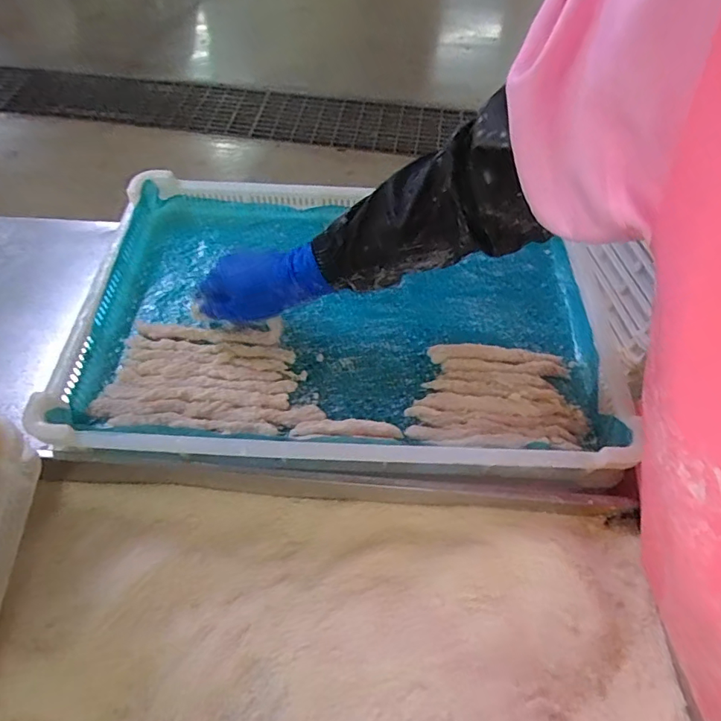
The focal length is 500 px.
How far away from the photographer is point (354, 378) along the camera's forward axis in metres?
0.552

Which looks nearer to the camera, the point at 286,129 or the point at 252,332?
the point at 252,332

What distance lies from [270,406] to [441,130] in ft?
7.290

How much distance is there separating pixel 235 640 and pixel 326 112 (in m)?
2.370

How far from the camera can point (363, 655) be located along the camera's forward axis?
1.463 feet

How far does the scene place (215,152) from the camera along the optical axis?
7.349 feet

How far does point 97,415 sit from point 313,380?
226mm

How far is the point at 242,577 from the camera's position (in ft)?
1.618

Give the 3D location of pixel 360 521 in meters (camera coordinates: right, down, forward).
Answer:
(0.000, 0.163, 0.509)

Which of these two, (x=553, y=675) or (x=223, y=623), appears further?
(x=223, y=623)

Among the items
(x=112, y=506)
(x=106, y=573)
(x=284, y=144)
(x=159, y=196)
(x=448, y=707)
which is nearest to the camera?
(x=448, y=707)

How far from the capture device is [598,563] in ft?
1.516

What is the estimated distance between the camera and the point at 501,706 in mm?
406

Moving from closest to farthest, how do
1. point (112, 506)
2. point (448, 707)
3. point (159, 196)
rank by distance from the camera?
1. point (448, 707)
2. point (112, 506)
3. point (159, 196)

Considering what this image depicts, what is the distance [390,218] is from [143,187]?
0.378m

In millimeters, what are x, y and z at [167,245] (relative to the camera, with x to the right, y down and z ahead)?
(-251, -150, 651)

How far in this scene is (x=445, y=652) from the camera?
44.1cm

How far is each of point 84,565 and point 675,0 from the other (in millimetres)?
578

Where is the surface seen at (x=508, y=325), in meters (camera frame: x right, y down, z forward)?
(0.177, -0.042, 0.600)

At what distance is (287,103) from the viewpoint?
7.981 ft

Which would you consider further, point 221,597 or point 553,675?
point 221,597

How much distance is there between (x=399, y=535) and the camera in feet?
1.651

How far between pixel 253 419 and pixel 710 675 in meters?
0.400
